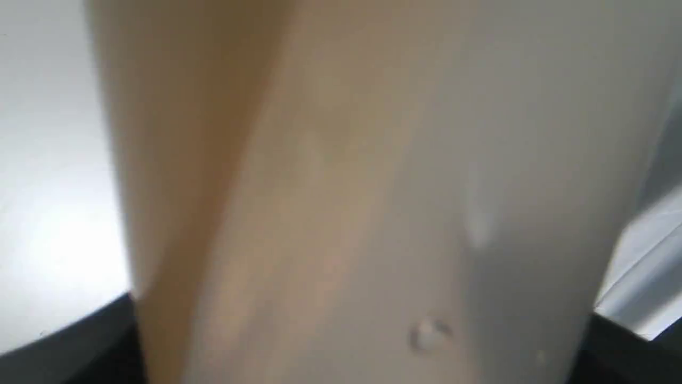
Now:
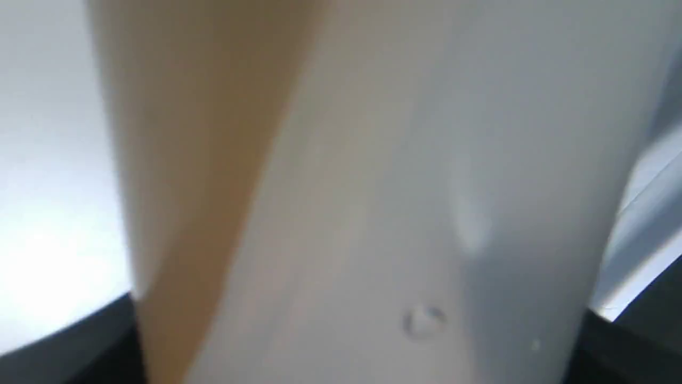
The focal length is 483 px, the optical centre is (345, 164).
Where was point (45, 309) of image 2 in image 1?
[108, 285]
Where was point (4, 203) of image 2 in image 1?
[86, 179]
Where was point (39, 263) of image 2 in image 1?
[108, 240]
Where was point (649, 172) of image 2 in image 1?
out of view
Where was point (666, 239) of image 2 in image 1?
out of view
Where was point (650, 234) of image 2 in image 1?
out of view
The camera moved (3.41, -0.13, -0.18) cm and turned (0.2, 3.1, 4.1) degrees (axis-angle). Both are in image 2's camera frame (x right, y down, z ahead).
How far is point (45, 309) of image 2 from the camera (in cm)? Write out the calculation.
Match in image 1: (108, 285)
Lens distortion: small
Without the rotation = (108, 285) rotated by (-0.2, -3.1, -4.1) degrees = (84, 308)
Disparity in x = 84 − 45 = 39 px
Pixels from centre = 84 − 345 = -261 px
Depth = (focal length × move right − pixels from centre × move ahead) ÷ disparity = (483 × 3.41 − (-261) × (-0.18)) ÷ 39 = (1647.03 − 46.98) ÷ 39 = 1600.05 ÷ 39 = 41.0 cm
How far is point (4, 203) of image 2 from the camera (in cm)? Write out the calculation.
Match in image 1: (86, 179)
Lens distortion: small
Without the rotation = (86, 179) rotated by (-0.2, -3.1, -4.1) degrees = (53, 201)
Disparity in x = 53 − 4 = 49 px
Pixels from centre = 53 − 345 = -292 px
Depth = (focal length × move right − pixels from centre × move ahead) ÷ disparity = (483 × 3.41 − (-292) × (-0.18)) ÷ 49 = (1647.03 − 52.56) ÷ 49 = 1594.47 ÷ 49 = 32.5 cm
